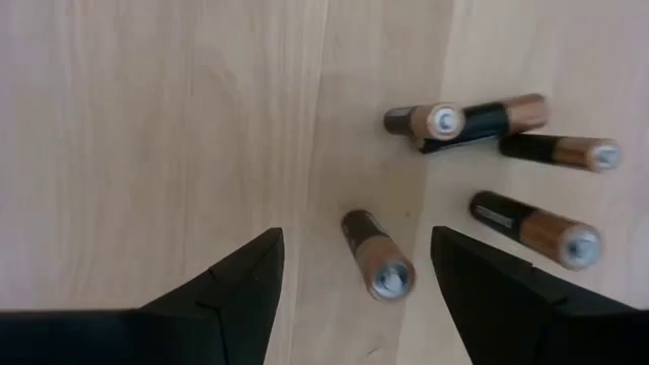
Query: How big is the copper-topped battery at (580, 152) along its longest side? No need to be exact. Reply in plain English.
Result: Around 4 cm, longest side.
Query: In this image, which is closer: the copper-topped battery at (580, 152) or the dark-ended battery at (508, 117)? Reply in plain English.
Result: The copper-topped battery, I think.
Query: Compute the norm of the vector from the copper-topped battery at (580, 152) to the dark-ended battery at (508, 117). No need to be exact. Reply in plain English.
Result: Roughly 3 cm.
